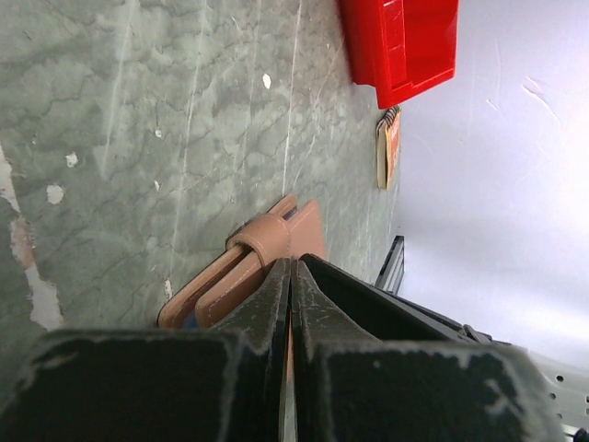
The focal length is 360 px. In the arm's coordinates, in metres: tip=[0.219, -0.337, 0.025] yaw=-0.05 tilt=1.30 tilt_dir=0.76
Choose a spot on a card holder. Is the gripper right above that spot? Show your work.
Card holder: at (241, 269)
Spot straight below the gripper: (247, 264)
Gap right in the picture ≈ -0.022 m
Gap up in the picture ≈ 0.003 m
Picture right, in the arm's axes = (cos(yaw), sin(yaw)) = (cos(-0.05), sin(-0.05)) = (0.999, -0.050)
Picture up, in the arm's axes = (-sin(yaw), cos(yaw)) = (0.050, 0.999)
Move = gap right * picture right + gap up * picture up = -0.022 * (0.999, -0.050) + 0.003 * (0.050, 0.999) = (-0.022, 0.004) m
Target = tip + move = (0.219, -0.337) + (-0.022, 0.004) = (0.197, -0.333) m
Distance to move = sqrt((-0.022)^2 + 0.004^2) = 0.022 m
Lined up (within 0.02 m)? 0.022 >= 0.02, so no
